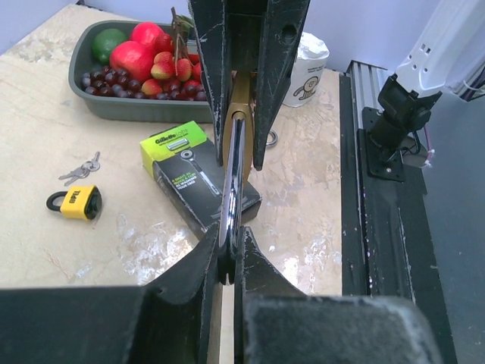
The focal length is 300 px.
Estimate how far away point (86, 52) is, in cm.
55.8
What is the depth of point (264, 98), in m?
0.169
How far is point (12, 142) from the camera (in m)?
0.469
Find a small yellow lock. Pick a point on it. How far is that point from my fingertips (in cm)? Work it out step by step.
Where the fingertips would meet: pixel (230, 233), depth: about 14.8 cm
Small yellow lock: pixel (81, 202), depth: about 39.7 cm
Forward = object depth - fingertip depth = 39.7 - 14.8 = 24.9 cm
Right of the fingertips: about -21.6 cm
Down from the fingertips: about 0.1 cm
Total distance = sqrt(forward^2 + right^2 + down^2) = sqrt(24.9^2 + (-21.6)^2 + 0.1^2) = 33.0 cm
